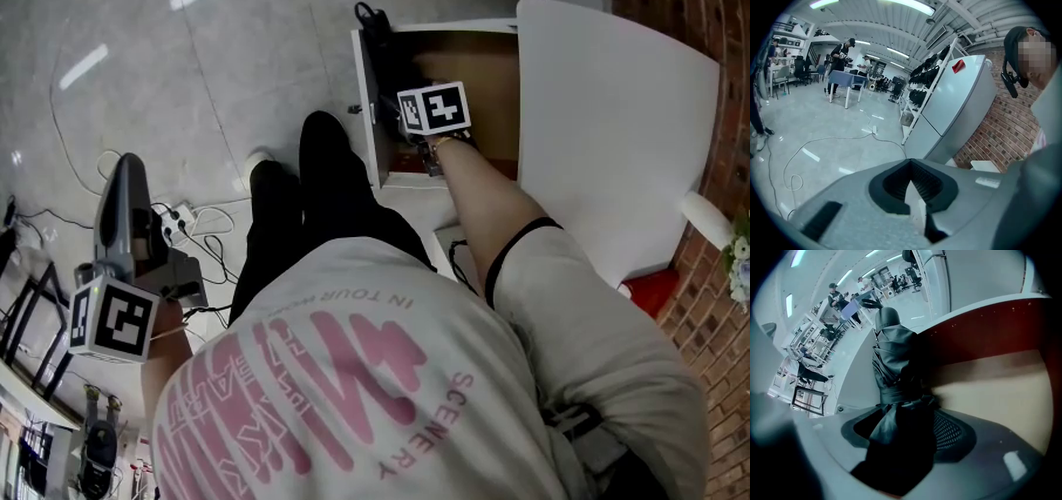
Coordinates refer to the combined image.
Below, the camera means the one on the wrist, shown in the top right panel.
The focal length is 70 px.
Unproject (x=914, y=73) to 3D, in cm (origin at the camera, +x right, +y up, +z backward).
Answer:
(20.7, 189.2, -253.9)

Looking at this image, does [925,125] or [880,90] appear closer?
[925,125]

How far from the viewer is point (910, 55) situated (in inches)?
136.04

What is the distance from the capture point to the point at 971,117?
61.0 cm

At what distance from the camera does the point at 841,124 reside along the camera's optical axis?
103.7 centimetres

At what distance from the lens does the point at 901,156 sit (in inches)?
43.34

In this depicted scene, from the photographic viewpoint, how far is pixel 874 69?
472.5cm

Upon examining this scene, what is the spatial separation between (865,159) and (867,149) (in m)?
0.17

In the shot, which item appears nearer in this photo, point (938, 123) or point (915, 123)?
point (938, 123)

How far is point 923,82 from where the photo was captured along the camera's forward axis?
136.7cm

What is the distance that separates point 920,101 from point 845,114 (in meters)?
1.55

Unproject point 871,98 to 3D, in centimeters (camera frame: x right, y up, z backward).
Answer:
(-163.6, 105.7, -294.0)

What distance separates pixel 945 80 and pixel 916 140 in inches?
33.29

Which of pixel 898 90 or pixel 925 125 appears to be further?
pixel 898 90

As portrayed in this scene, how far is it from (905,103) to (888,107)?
0.80 metres

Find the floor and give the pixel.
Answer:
[823, 131]

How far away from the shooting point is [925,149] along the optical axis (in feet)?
2.49

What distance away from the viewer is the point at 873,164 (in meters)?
0.80
